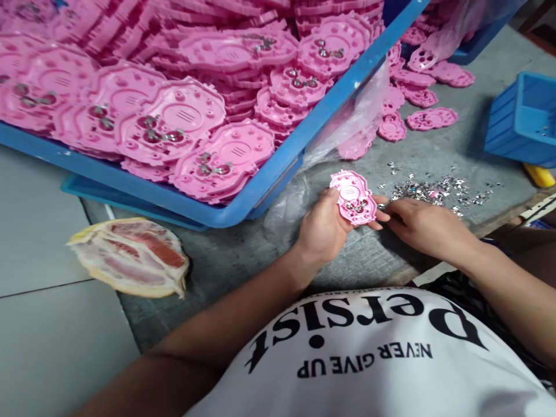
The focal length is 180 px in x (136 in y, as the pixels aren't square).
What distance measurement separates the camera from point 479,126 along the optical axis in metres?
0.263

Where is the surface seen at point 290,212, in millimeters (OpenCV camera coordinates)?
(19, 8, 266)

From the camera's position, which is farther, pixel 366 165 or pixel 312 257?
pixel 366 165

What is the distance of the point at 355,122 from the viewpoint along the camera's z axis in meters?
0.261

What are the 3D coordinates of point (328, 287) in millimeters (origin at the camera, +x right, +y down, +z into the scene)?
(74, 156, 261)

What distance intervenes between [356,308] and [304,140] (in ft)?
0.717

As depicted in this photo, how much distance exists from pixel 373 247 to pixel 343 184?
0.138 m

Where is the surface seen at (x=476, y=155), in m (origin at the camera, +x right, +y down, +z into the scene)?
(0.354, -0.129, 0.255)

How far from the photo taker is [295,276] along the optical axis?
0.214 metres

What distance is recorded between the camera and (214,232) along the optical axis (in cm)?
32.1

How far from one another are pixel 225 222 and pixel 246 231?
0.153m

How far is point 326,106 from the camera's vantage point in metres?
0.164

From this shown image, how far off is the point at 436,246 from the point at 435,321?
94mm

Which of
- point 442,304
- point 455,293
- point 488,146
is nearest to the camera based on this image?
point 442,304

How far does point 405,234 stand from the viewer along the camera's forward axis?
0.200 metres

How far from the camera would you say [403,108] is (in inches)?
11.90

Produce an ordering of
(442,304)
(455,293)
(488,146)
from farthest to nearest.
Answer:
(455,293), (488,146), (442,304)

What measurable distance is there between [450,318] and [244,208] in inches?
8.78

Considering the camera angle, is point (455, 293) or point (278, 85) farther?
point (455, 293)

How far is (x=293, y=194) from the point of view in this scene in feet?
0.944

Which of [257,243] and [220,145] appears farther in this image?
[257,243]

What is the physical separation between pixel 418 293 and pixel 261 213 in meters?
0.215

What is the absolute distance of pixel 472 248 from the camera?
0.500ft
